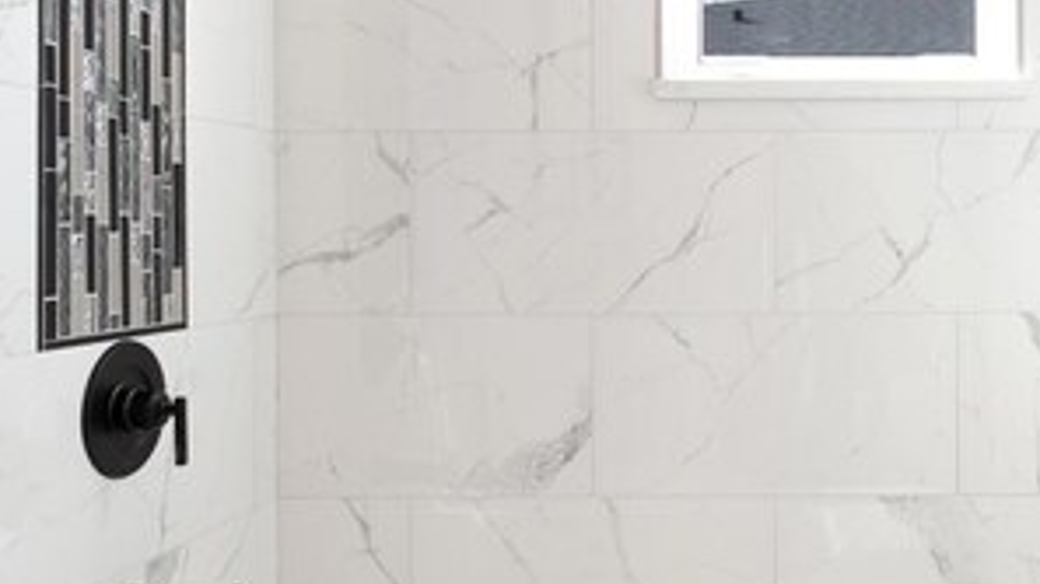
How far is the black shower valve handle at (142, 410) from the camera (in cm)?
182.1
